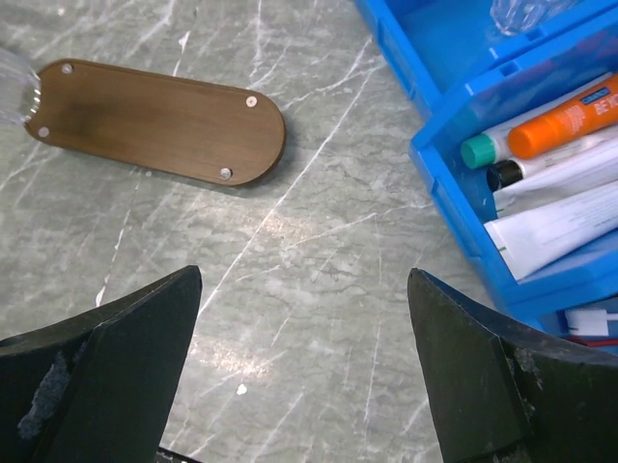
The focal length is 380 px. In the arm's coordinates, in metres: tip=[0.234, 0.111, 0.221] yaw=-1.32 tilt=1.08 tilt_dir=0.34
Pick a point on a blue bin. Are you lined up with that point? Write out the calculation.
Blue bin: at (516, 84)
Spot straight below the gripper: (351, 292)
Offset right in the picture ≈ 0.132 m
Offset up in the picture ≈ 0.147 m
Picture right, in the arm's axes = (cos(yaw), sin(yaw)) = (cos(-1.32), sin(-1.32)) = (0.248, -0.969)
Picture up, in the arm's axes = (-sin(yaw), cos(yaw)) = (0.969, 0.248)
Move = offset right · picture right + offset up · picture up = 0.132 · (0.248, -0.969) + 0.147 · (0.969, 0.248) = (0.175, -0.091) m
Goal = tip + move = (0.234, 0.111) + (0.175, -0.091) = (0.409, 0.020) m
Distance to move = √(0.175² + (-0.091)²) = 0.197 m
Lined up (within 0.02 m)? 0.197 ≥ 0.02, so no
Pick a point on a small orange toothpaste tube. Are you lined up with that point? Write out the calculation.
Small orange toothpaste tube: at (589, 111)
Spot straight below the gripper: (351, 292)
Offset right in the picture ≈ 0.202 m
Offset up in the picture ≈ 0.144 m
Picture right, in the arm's axes = (cos(yaw), sin(yaw)) = (cos(-1.32), sin(-1.32)) = (0.248, -0.969)
Picture up, in the arm's axes = (-sin(yaw), cos(yaw)) = (0.969, 0.248)
Move = offset right · picture right + offset up · picture up = 0.202 · (0.248, -0.969) + 0.144 · (0.969, 0.248) = (0.190, -0.160) m
Goal = tip + move = (0.234, 0.111) + (0.190, -0.160) = (0.424, -0.049) m
Distance to move = √(0.190² + (-0.160)²) = 0.248 m
Lined up (within 0.02 m)? 0.248 ≥ 0.02, so no
